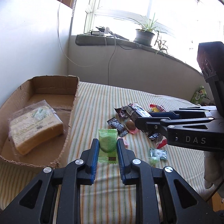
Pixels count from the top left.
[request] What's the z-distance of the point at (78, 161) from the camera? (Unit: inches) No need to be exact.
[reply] 3
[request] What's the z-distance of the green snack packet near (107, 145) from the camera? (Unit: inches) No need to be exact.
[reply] 5
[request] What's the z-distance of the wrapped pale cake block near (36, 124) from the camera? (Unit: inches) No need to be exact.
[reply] 6
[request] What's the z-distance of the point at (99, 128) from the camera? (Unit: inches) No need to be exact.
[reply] 9
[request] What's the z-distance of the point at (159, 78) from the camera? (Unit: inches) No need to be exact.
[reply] 29
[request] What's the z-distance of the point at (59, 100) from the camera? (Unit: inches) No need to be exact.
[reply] 11
